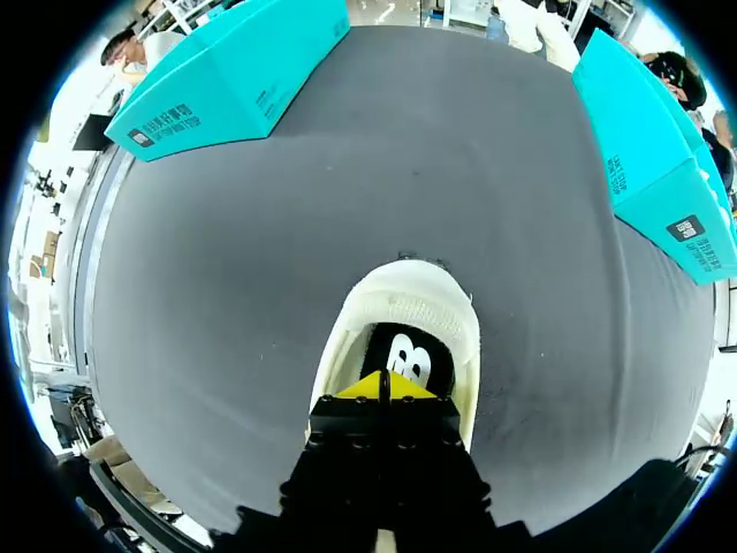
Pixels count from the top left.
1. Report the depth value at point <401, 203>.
Approximately 7.6 inches.
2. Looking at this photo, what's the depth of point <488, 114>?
Approximately 7.9 inches.
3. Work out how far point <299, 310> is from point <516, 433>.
They're about 8.6 inches apart.
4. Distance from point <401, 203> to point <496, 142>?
approx 4.9 inches
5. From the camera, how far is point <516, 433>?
Approximately 6.4 inches.
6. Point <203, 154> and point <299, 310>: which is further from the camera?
Point <203, 154> is farther.
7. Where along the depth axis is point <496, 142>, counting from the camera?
Estimated at 7.7 inches.
